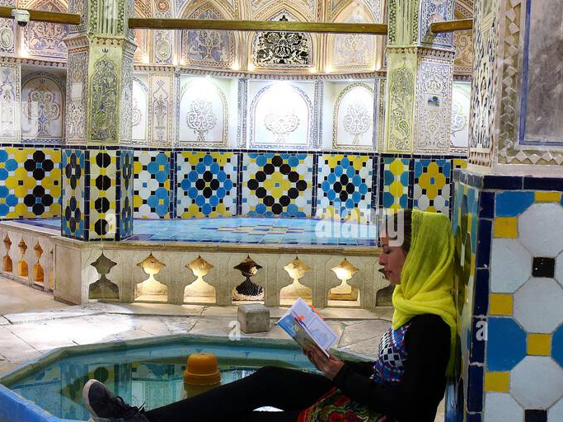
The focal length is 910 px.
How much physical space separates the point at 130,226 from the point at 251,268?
1466 millimetres

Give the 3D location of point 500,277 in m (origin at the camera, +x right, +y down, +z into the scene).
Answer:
(0.73, 0.22, 2.98)

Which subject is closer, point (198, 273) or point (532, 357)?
point (532, 357)

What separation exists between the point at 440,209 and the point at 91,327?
4152 mm

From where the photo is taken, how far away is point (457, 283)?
3.40 meters

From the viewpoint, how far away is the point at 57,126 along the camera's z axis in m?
13.5

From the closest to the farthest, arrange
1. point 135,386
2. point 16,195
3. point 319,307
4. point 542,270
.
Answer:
point 542,270
point 135,386
point 319,307
point 16,195

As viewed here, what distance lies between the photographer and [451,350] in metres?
3.43

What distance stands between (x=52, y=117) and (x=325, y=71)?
401 centimetres

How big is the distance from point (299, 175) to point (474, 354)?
10.8m

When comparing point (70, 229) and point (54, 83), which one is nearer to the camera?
point (70, 229)

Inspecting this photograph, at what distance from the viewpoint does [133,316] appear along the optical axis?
29.1ft

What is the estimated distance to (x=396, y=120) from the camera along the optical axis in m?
10.2

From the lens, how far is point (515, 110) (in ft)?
9.98

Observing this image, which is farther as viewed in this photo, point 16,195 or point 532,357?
point 16,195

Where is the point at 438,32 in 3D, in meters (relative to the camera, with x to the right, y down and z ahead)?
(1.74, -1.98, 10.13)

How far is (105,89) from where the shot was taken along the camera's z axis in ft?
32.8

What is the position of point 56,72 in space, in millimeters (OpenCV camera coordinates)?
(-3169, -1944, 13397)

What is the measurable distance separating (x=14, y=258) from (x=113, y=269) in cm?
203

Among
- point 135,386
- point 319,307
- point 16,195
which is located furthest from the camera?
point 16,195

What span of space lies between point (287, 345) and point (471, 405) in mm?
4467

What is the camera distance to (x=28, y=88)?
1320 centimetres

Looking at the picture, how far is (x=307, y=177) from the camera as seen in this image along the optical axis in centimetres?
1376
